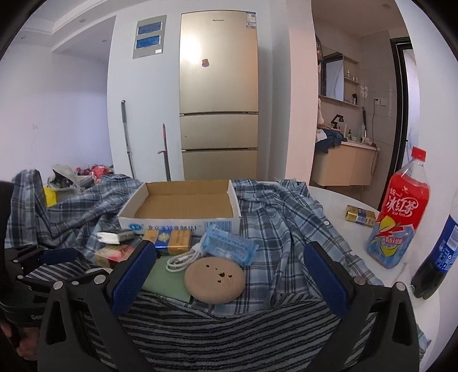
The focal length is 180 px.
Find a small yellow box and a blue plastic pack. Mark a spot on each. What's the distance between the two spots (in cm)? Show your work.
Small yellow box: at (355, 215), depth ≈ 34.4 cm
Blue plastic pack: at (218, 243), depth ≈ 25.1 cm
Gap across the image ≈ 32.4 cm
Depth gap = 34.4 - 25.1 = 9.3 cm
Straight-line distance = √(gap across the image² + depth gap²) = √(32.4² + 9.3²) = 33.7 cm
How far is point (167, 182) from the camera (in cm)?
46.6
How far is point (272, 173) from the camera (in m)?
1.67
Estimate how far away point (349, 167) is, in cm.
134.6
